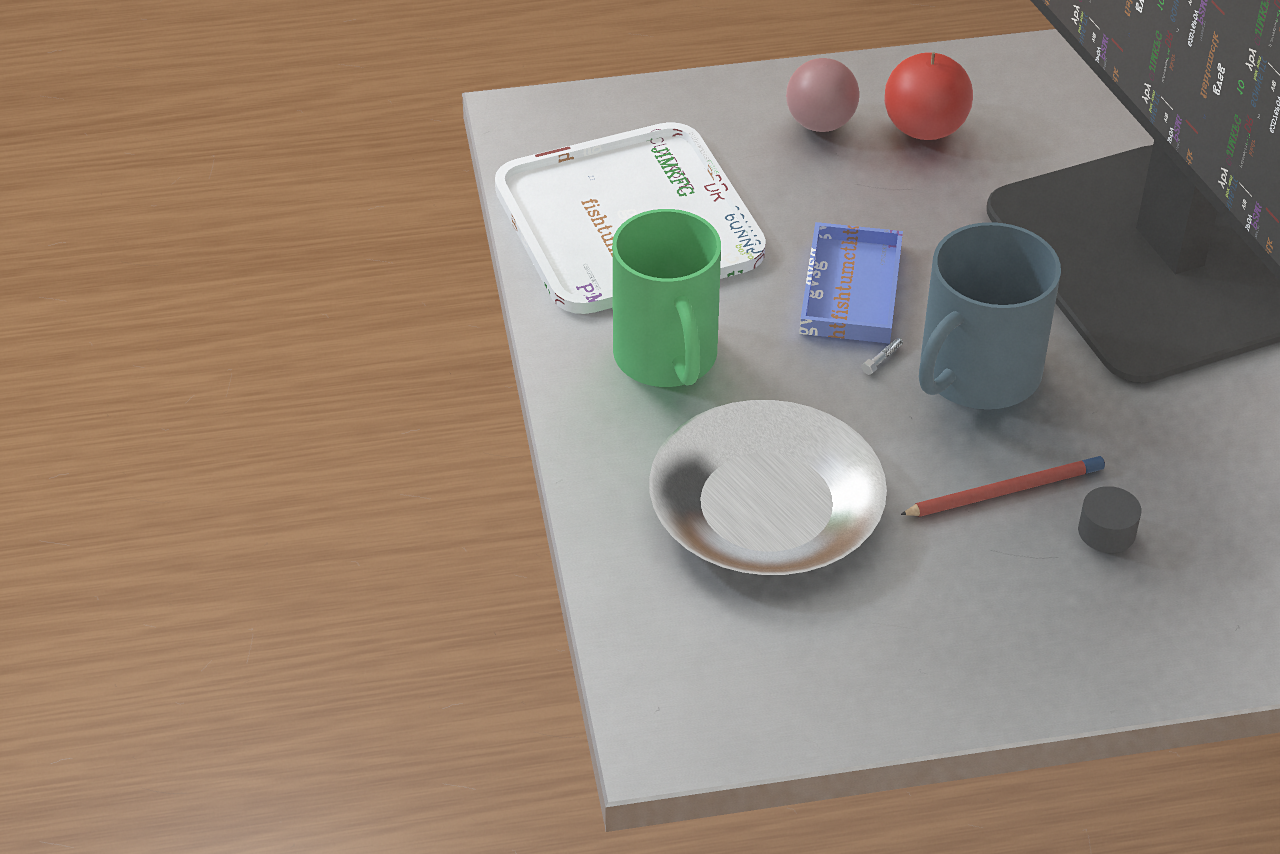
Compute the depth of the tray at pixel (x=610, y=189) in camera coordinates. (in metres)
Answer: 1.78 m
Is the spot at (x=727, y=531) farther from the camera than the ball at pixel (x=822, y=94)? (yes/no)
Answer: no
i need the depth for the spot at (x=1041, y=376)
(in metres)
Answer: 1.64 m
If I'm looking through this camera, how far away is the plate at pixel (x=767, y=487), in metres?
Answer: 1.57 m
Which of the spot at (x=924, y=347) or the spot at (x=503, y=643) is the shorter distance from the camera?
Answer: the spot at (x=924, y=347)
What is the distance between the camera and the bolt at pixel (x=880, y=357), in metres?
Answer: 1.65 m
Please report the distance between the lens and the spot at (x=952, y=383). (in metres)
Answer: 1.62 m
